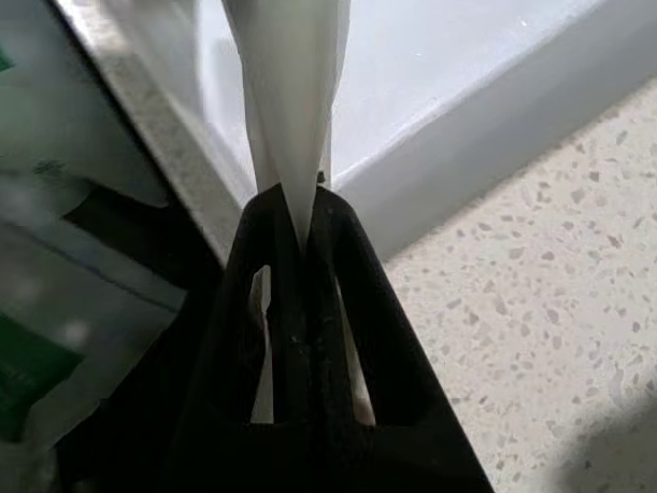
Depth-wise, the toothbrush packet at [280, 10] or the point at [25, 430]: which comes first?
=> the toothbrush packet at [280, 10]
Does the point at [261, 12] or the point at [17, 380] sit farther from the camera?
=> the point at [17, 380]
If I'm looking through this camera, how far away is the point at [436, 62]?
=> 9.4 in
